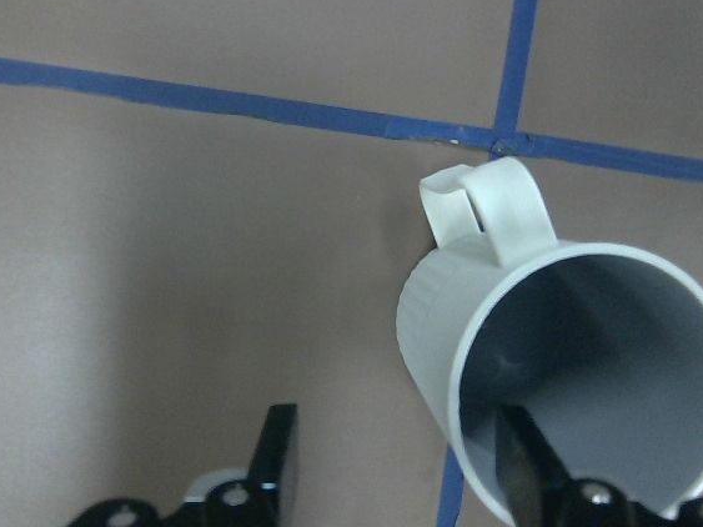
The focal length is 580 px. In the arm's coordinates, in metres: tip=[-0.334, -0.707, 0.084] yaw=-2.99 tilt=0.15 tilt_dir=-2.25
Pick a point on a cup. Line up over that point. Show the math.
Cup: at (598, 336)
Where the gripper would land: (361, 365)
Gap right in the image ≈ 0.084 m
Gap up in the image ≈ 0.016 m
Image right, in the arm's axes = (cos(yaw), sin(yaw)) = (cos(-2.99), sin(-2.99)) = (-0.989, -0.151)
Image up, in the arm's axes = (-sin(yaw), cos(yaw)) = (0.151, -0.989)
Move = gap right * image right + gap up * image up = 0.084 * (-0.989, -0.151) + 0.016 * (0.151, -0.989) = (-0.081, -0.029) m
Target = tip + move = (-0.334, -0.707) + (-0.081, -0.029) = (-0.415, -0.736) m
Length of the move = sqrt((-0.081)^2 + (-0.029)^2) = 0.086 m
Lined up to begin with (within 0.02 m)? 0.086 >= 0.02, so no
